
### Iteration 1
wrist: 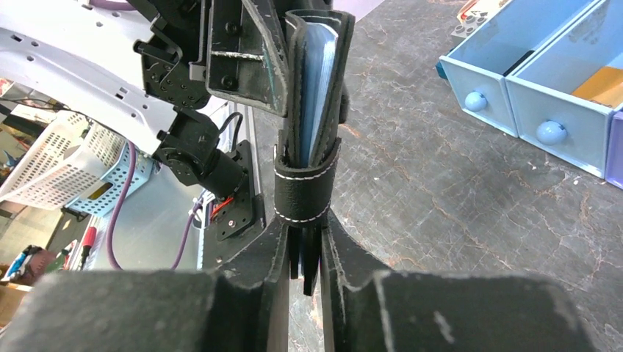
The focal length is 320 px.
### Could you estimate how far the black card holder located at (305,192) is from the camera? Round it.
4 inches


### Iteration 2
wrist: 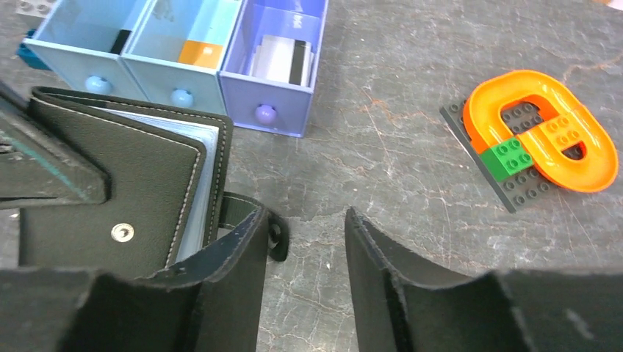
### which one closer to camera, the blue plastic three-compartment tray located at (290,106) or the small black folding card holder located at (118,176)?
The small black folding card holder

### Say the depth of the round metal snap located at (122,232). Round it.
6 inches

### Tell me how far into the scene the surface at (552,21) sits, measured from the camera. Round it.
16 inches

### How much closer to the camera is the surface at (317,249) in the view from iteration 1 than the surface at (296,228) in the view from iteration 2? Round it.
6 inches

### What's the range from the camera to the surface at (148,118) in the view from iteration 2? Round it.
6 inches

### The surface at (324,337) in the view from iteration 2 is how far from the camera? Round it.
10 inches

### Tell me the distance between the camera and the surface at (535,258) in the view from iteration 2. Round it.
11 inches

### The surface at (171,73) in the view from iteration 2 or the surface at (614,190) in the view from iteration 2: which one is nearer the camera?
The surface at (171,73) in the view from iteration 2

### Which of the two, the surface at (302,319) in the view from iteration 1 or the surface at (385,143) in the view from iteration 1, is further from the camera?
The surface at (385,143) in the view from iteration 1

